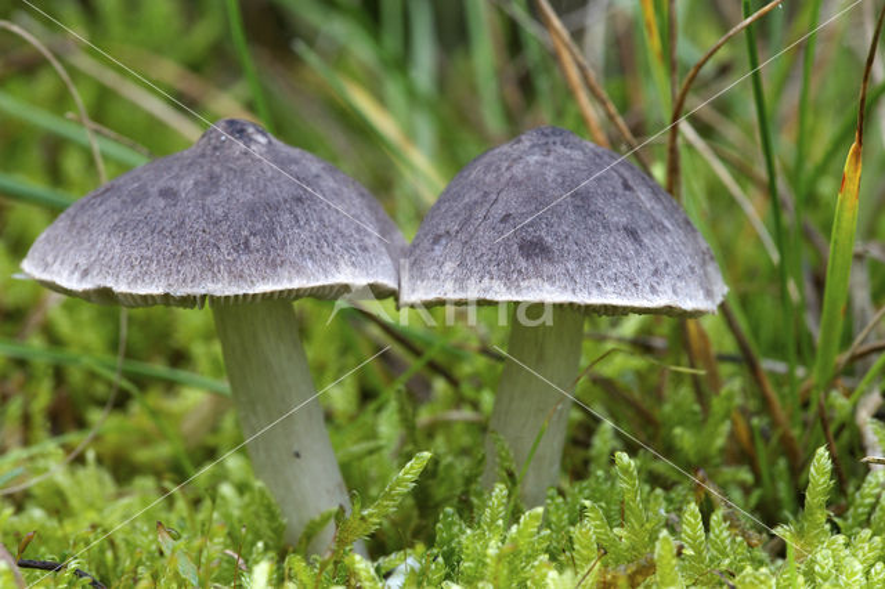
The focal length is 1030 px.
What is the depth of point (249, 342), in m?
0.150
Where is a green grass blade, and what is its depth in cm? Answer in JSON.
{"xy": [838, 271], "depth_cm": 14.3}
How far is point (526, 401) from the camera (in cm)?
15.4
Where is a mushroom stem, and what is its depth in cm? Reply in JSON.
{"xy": [274, 397], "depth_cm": 15.2}
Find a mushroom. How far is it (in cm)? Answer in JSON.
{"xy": [246, 277], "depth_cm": 12.7}
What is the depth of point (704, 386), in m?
0.184
